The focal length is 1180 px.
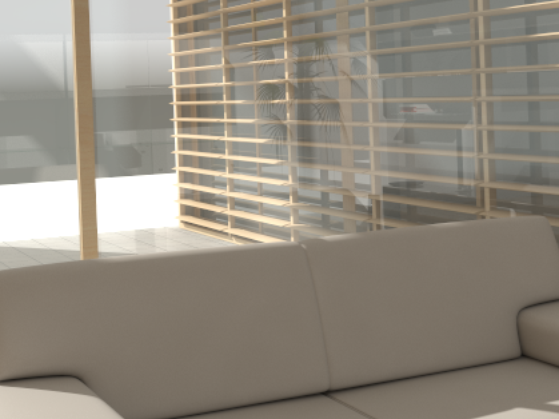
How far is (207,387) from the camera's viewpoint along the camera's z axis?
326 cm

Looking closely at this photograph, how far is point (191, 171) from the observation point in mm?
4186

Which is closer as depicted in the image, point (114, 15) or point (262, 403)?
point (262, 403)

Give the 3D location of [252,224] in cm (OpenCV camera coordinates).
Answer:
(-9, 5, 429)

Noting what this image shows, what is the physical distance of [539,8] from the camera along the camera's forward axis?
184 inches

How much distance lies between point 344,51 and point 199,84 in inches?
22.6

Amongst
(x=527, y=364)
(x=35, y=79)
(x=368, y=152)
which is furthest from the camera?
(x=368, y=152)

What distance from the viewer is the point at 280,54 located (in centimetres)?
428

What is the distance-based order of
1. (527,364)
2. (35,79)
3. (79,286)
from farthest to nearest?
(35,79)
(527,364)
(79,286)

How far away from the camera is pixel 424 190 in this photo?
14.9 ft

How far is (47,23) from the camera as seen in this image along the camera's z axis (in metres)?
3.98

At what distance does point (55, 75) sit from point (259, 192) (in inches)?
32.2

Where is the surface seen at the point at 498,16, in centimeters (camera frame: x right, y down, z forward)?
(87, -76, 461)

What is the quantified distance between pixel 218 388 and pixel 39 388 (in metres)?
0.48

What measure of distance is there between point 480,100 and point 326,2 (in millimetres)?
763

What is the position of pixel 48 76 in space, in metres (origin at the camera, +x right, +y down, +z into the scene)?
(-0.76, -0.44, 4.00)

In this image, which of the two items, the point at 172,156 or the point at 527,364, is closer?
the point at 527,364

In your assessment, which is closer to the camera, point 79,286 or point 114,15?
point 79,286

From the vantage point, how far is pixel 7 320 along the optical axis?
3.14 m

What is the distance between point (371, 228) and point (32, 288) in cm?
161

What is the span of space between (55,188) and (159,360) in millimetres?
1025

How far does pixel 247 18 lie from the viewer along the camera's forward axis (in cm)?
422

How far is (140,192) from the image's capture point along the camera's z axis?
413 cm
